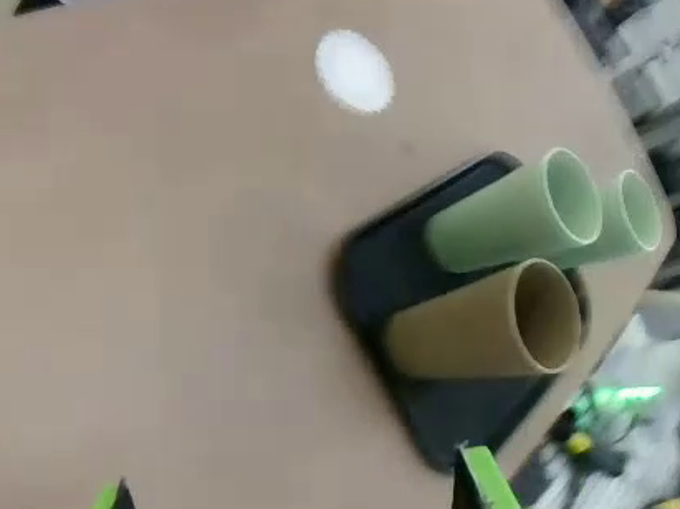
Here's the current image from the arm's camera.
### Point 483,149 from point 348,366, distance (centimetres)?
31.5

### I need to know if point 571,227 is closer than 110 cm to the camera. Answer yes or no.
Yes

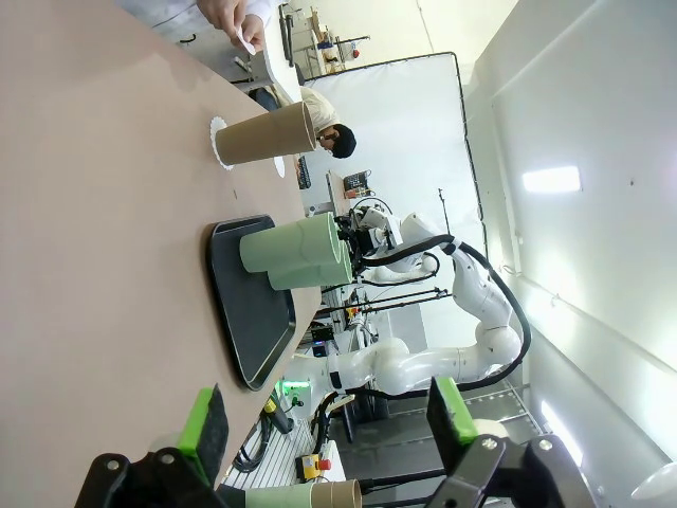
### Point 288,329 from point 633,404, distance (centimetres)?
255.5

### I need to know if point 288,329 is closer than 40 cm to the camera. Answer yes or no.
No

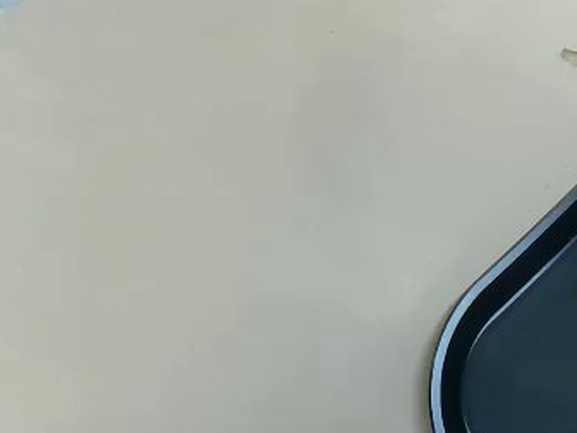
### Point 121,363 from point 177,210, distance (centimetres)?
7.0

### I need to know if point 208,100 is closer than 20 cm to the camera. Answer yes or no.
No

